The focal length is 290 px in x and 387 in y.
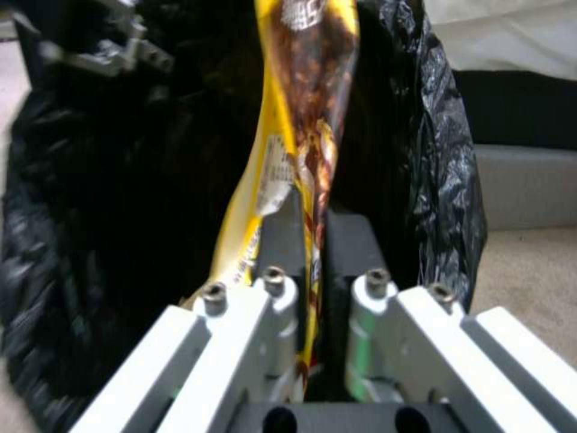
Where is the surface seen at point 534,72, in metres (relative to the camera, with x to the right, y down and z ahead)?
(0.486, -0.219, 0.572)

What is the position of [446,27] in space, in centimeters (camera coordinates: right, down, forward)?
(28.9, -26.4, 53.1)

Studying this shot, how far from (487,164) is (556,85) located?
163mm

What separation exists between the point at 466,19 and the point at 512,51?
11.6 cm

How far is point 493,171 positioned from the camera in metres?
0.59

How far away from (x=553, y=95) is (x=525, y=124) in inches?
2.30

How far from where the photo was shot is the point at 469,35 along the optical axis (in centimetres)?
53.7

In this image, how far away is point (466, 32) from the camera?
0.53 m

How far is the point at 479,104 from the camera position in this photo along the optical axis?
57.3cm

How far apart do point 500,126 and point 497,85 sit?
0.06m

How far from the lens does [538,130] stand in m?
0.58

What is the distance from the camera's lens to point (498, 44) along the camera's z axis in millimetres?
546

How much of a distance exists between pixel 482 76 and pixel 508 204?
0.22 meters

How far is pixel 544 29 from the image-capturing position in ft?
1.76

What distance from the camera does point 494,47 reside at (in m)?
0.55

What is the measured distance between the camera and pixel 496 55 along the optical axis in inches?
21.95

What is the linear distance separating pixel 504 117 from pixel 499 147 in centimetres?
4.5

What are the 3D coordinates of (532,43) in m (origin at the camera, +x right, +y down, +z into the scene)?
(0.463, -0.251, 0.549)
